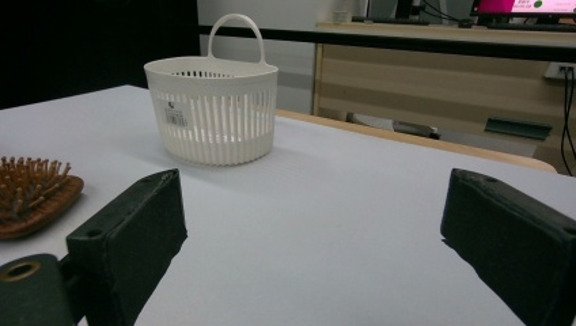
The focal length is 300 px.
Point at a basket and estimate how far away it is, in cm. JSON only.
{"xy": [212, 93], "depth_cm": 29.2}
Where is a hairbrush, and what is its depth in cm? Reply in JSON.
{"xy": [41, 190], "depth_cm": 24.2}
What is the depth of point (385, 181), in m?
0.32
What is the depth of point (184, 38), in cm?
149.1
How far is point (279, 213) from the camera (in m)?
0.26
